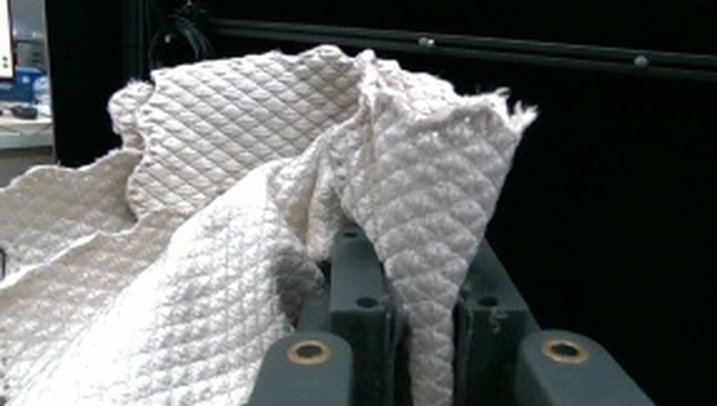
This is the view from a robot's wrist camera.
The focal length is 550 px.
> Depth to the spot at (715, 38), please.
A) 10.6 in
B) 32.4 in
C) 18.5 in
B
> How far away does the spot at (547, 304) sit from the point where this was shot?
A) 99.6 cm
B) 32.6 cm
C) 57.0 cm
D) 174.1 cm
A
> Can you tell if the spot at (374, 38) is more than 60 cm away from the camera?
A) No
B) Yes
B
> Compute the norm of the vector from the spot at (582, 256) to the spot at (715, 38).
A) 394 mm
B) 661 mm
A
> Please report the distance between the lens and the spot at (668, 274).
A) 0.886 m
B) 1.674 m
A
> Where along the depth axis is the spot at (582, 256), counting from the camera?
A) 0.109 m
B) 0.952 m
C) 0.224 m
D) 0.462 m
B
